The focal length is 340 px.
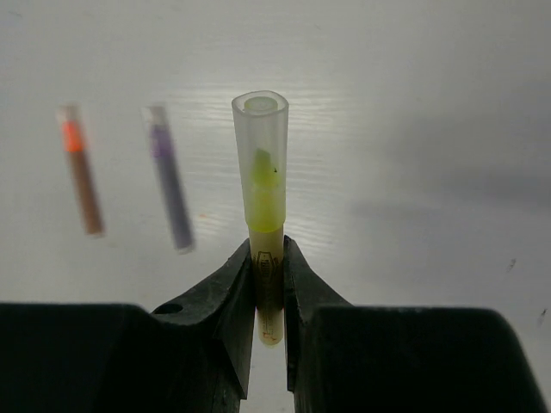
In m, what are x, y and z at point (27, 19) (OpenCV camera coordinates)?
(-0.215, -0.157, 0.283)

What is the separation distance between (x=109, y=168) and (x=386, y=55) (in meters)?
0.237

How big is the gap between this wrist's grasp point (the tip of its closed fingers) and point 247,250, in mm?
23

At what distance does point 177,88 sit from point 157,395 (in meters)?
0.243

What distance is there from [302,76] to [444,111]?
0.291ft

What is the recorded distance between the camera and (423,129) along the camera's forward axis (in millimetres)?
201

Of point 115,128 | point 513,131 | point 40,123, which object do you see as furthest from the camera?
point 40,123

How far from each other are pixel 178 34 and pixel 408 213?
20.1cm

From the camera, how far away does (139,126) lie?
270 millimetres

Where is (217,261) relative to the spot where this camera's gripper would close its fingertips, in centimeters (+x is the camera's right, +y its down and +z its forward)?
(-4.8, 2.7, 12.6)

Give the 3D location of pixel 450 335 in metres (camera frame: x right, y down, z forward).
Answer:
(0.017, 0.013, 0.033)

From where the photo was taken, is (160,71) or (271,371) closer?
(160,71)

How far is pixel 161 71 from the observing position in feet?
0.824

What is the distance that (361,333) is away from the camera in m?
0.033

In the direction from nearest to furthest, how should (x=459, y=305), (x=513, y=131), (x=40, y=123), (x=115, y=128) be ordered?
(x=513, y=131)
(x=459, y=305)
(x=115, y=128)
(x=40, y=123)

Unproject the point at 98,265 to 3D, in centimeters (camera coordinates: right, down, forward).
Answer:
(-17.8, 5.9, 32.5)

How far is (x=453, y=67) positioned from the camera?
0.616 feet

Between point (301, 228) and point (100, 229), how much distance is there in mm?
195

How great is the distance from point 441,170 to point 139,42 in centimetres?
23.2

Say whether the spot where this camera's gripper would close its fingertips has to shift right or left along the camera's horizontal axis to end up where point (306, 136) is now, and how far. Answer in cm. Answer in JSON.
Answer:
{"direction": "right", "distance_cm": 2.1}

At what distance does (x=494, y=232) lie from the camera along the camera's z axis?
0.201 metres

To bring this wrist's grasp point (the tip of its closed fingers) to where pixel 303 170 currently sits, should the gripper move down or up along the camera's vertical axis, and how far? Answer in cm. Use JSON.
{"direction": "up", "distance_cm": 4.2}

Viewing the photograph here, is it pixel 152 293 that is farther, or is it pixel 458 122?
pixel 152 293

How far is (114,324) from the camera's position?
0.111ft

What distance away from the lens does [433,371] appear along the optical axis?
0.031 meters

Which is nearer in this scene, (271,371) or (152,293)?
(271,371)

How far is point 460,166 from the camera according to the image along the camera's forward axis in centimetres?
19.9
